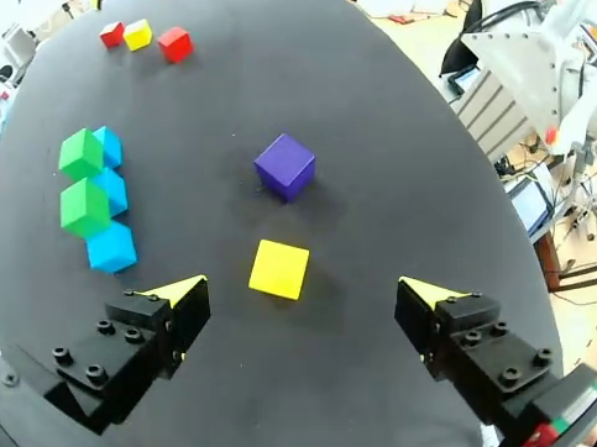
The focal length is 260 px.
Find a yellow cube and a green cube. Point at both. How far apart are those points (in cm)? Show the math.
Yellow cube: at (279, 266), depth ≈ 15.0 cm
Green cube: at (84, 201), depth ≈ 13.0 cm
Offset in the image plane ≈ 13.9 cm
Depth offset = 15.0 - 13.0 = 2.0 cm
Straight-line distance = √(offset in the image plane² + depth offset²) = √(13.9² + 2.0²) = 14.0 cm
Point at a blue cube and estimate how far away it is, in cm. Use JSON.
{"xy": [111, 248], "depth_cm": 15.0}
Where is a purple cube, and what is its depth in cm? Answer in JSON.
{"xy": [284, 164], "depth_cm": 17.5}
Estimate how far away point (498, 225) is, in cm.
18.7
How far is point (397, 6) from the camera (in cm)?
147.4
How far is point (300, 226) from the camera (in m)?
0.189
